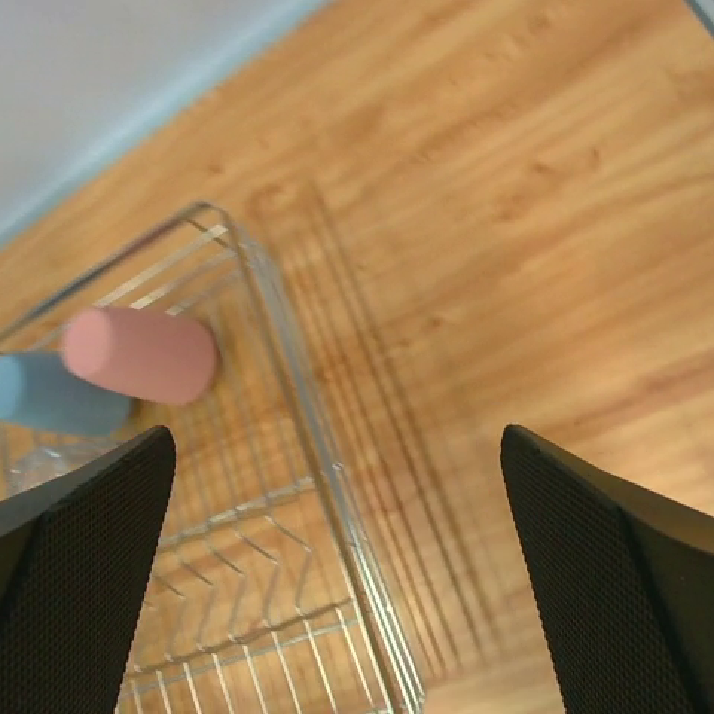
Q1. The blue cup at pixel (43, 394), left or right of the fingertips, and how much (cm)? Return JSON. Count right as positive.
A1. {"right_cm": -23.6}

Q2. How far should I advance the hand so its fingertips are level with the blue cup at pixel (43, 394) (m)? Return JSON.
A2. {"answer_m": 0.190}

